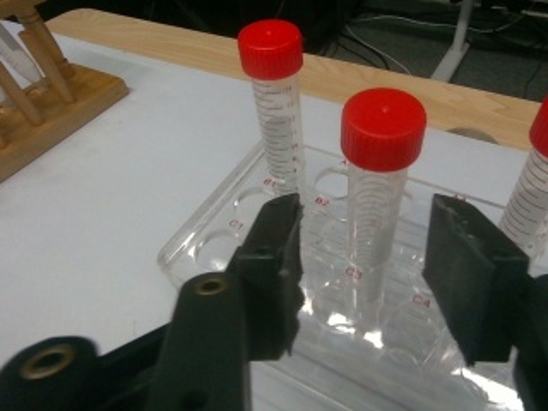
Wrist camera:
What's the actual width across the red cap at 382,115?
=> Somewhere near 1.9cm.
